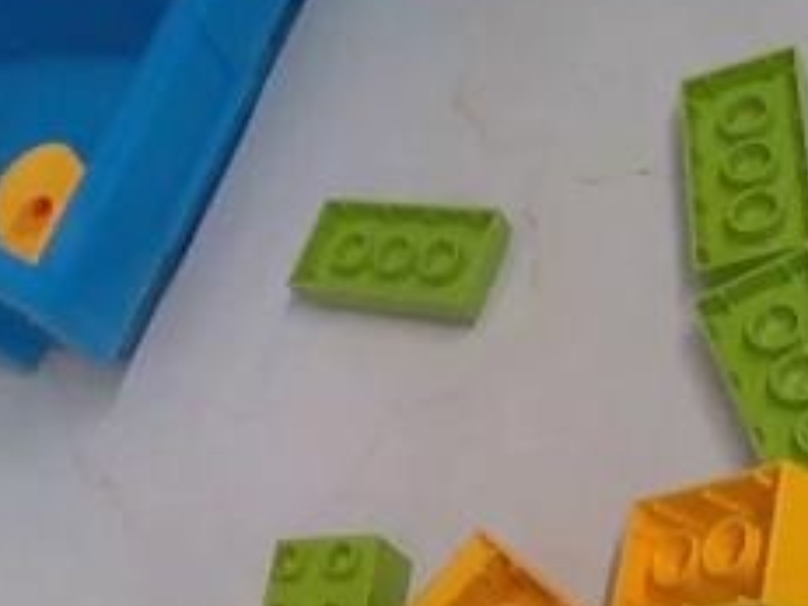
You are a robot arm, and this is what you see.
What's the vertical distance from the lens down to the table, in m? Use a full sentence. The camera is 0.295 metres above the table.
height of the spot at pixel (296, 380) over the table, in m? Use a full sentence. Measured up from the table, the spot at pixel (296, 380) is at 0.000 metres.
